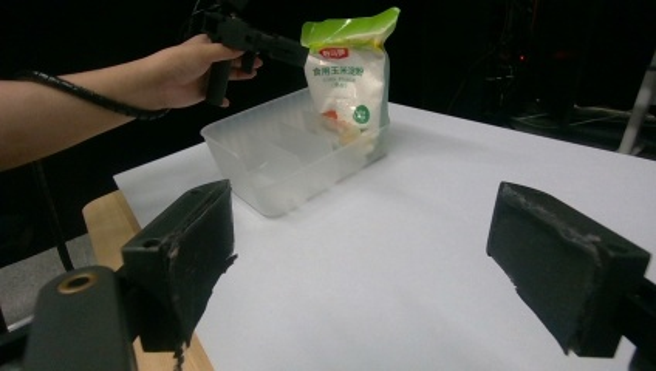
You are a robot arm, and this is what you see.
depth reading for the spot at pixel <406, 347>: 24.9 cm.
the spot at pixel <141, 155> distance from lens: 125.1 cm.
true distance the spot at pixel <71, 85> to the spot at pixel <500, 340>: 46.1 cm.
the spot at pixel <472, 108> → the spot at pixel <406, 347> length: 168.6 cm.
